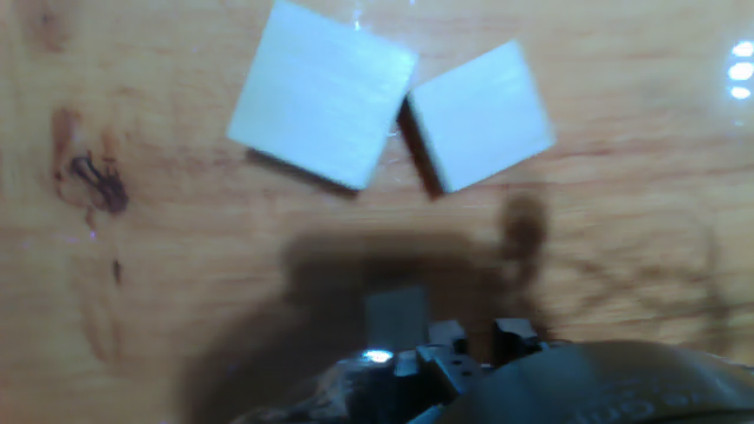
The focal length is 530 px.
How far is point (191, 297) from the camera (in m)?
0.281
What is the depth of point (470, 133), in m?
0.230
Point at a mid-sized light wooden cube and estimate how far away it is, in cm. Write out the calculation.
Location: (325, 87)
Opposite edges: (251, 68), (393, 123)
Size in the image = √((393 − 251)² + (123 − 68)²) = 152 px
Actual size ≈ 6.0 cm
Depth = focal length × actual size ÷ size in the image = 530 × 6.0 ÷ 152 = 20.9 cm
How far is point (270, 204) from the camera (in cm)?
27.7
